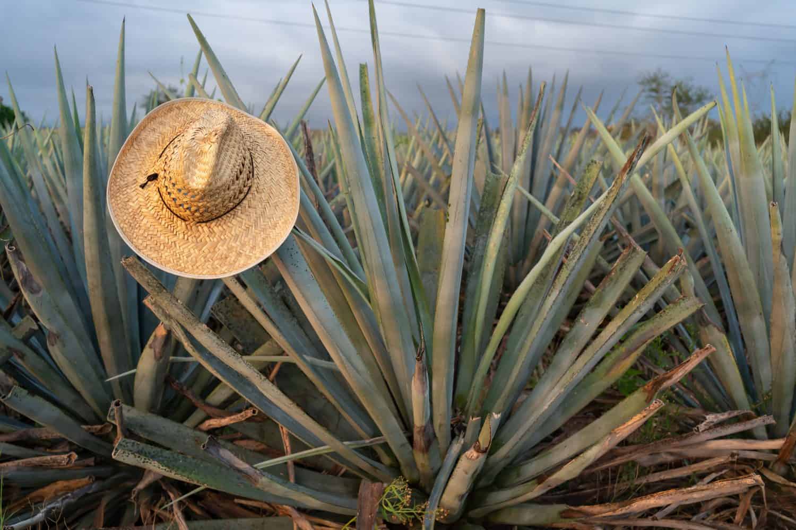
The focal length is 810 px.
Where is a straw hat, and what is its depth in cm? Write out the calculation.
Pixel: (203, 188)
Edge pixels: (109, 179), (299, 200)
Apparent size = √((299 − 109)² + (200 − 179)²) = 191 px
Actual size ≈ 35.2 cm
Depth = focal length × actual size / apparent size = 810 × 35.2 / 191 = 149.3 cm
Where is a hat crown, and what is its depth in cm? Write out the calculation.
Pixel: (206, 168)
Edge pixels: (184, 220), (228, 114)
Apparent size = √((228 − 184)² + (220 − 114)²) = 115 px
Actual size ≈ 20.4 cm
Depth = focal length × actual size / apparent size = 810 × 20.4 / 115 = 143.7 cm
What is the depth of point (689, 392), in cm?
199.5
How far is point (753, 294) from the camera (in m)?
1.78
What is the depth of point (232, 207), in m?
1.52
